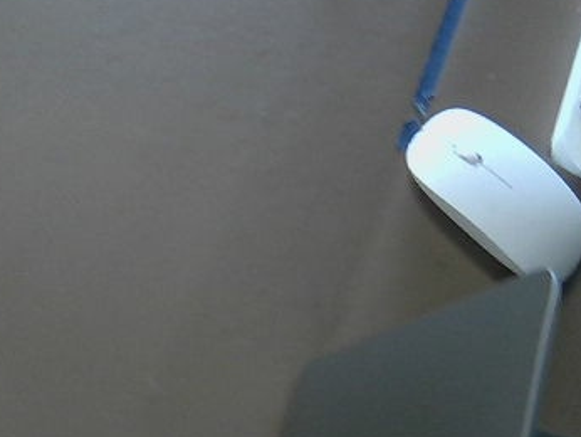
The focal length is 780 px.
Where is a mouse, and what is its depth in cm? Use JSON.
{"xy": [499, 190], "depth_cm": 40.8}
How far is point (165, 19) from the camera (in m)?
0.410
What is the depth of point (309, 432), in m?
0.342
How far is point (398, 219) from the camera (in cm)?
42.0
